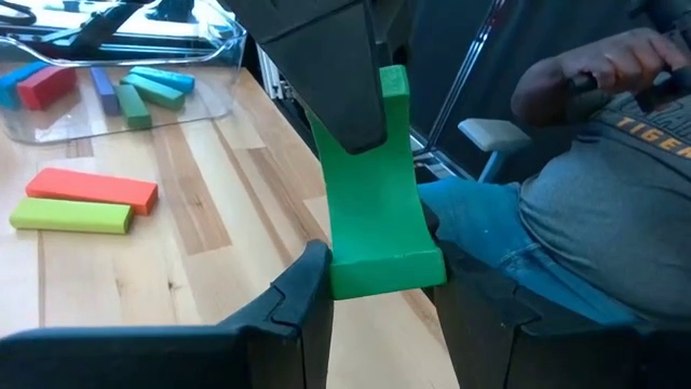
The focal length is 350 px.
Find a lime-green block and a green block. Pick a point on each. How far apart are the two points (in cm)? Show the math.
Lime-green block: pixel (39, 214), depth ≈ 26.6 cm
Green block: pixel (137, 117), depth ≈ 38.3 cm
Difference in the image plane ≈ 10.2 cm
Depth difference = 38.3 - 26.6 = 11.7 cm
Distance = sqrt(difference in the image plane^2 + depth difference^2) = sqrt(10.2^2 + 11.7^2) = 15.5 cm
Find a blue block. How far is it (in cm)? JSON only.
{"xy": [176, 80], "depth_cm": 44.6}
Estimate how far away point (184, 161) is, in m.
0.37
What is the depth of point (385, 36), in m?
0.14
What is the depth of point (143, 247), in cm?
28.1
